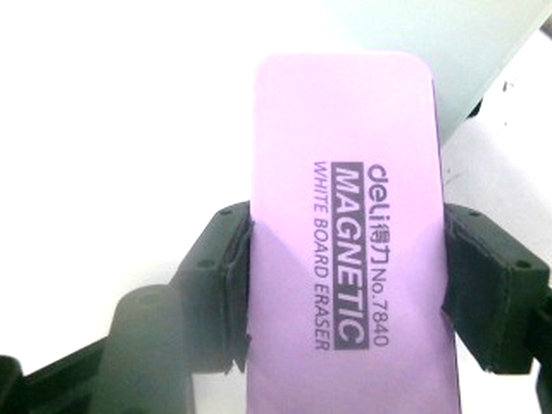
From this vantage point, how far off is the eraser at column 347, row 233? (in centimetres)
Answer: About 8.6 cm.
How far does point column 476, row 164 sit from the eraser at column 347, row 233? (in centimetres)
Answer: About 11.8 cm.
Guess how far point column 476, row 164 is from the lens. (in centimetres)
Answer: About 17.0 cm.
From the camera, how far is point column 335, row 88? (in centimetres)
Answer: About 9.2 cm.
